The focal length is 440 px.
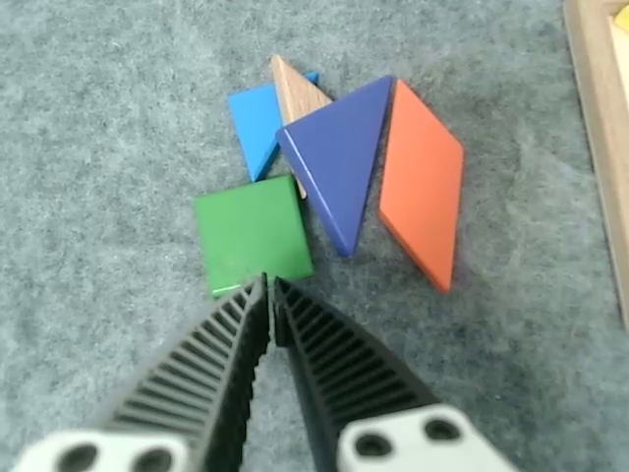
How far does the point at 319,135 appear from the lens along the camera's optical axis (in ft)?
0.469

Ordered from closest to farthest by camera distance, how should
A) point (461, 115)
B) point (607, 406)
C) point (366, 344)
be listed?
point (366, 344)
point (607, 406)
point (461, 115)

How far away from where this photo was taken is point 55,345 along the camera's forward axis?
0.515 feet

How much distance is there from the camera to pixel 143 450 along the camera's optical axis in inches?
2.67

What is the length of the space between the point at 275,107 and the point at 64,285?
0.326ft

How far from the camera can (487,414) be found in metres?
0.137

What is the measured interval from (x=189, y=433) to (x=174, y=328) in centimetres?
8.1

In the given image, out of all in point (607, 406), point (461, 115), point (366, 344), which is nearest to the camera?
point (366, 344)

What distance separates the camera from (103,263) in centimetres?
16.1

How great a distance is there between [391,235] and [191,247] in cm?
7.1

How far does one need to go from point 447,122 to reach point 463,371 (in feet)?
0.279

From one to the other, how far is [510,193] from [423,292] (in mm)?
45

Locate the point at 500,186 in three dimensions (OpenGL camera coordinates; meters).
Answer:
(0.064, 0.018, -0.151)

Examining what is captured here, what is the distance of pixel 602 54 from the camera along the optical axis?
0.487 ft

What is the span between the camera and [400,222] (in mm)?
142

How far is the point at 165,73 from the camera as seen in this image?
0.175 m

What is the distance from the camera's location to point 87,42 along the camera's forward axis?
0.182 m

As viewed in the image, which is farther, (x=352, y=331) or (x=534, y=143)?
(x=534, y=143)

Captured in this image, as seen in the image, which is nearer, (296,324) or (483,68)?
(296,324)

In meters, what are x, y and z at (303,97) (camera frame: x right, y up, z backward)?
(-0.003, 0.047, -0.149)

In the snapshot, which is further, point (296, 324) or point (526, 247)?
point (526, 247)

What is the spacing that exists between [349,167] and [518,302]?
0.069 meters

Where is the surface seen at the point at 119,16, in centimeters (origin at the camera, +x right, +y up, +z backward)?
(-8.0, 9.1, -18.3)
